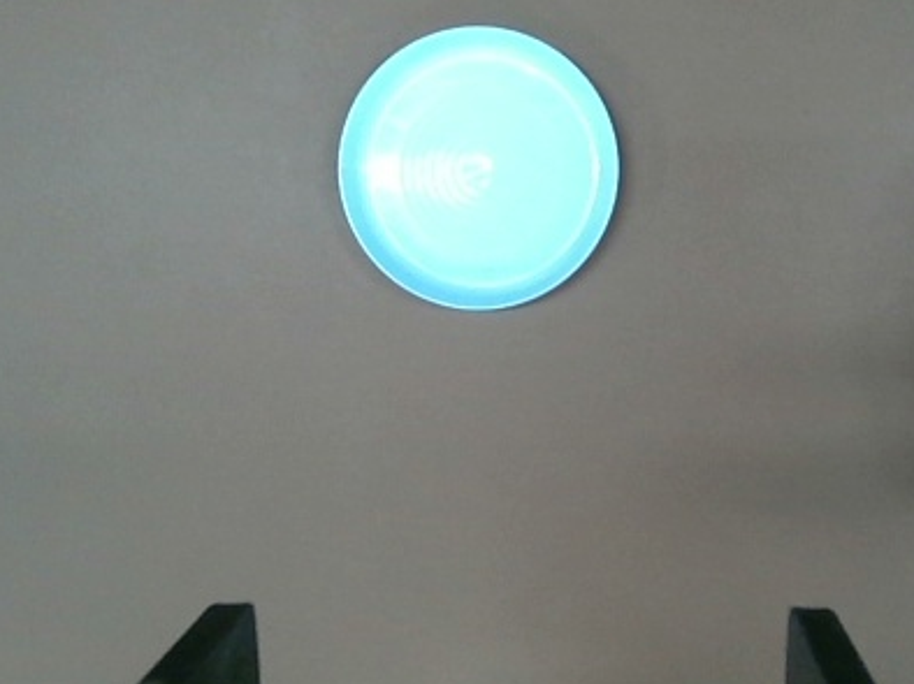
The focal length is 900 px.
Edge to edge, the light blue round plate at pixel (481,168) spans 18.9 cm.
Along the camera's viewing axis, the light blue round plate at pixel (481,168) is 60.9 cm out.
